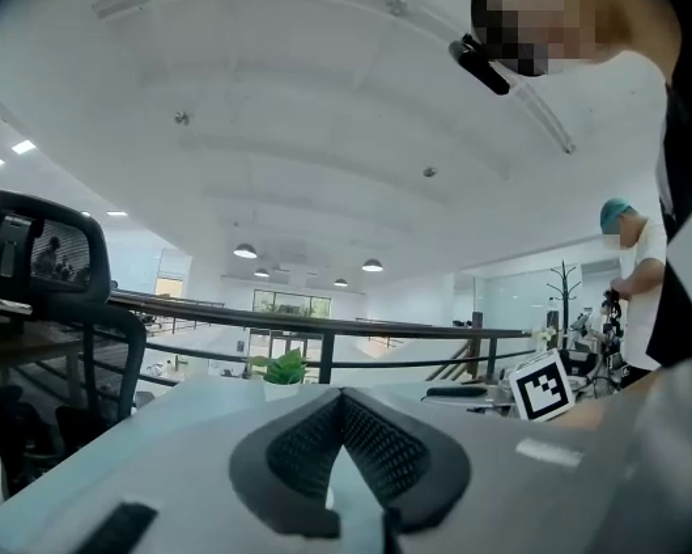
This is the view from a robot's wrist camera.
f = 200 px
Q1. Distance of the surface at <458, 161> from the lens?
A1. The surface at <458, 161> sits about 2.73 meters away.

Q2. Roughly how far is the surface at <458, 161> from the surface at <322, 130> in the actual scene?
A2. It comes to 2.13 meters.

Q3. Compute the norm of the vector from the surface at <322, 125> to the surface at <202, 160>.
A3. Roughly 2.28 meters.

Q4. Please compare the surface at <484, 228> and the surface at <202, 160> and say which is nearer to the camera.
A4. Going with the surface at <202, 160>.

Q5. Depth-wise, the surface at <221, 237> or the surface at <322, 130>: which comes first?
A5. The surface at <322, 130> is closest.

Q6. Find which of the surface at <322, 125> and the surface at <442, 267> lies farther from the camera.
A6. Looks like the surface at <442, 267>.

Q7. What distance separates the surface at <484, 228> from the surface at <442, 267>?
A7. Best guess: 1.27 meters.

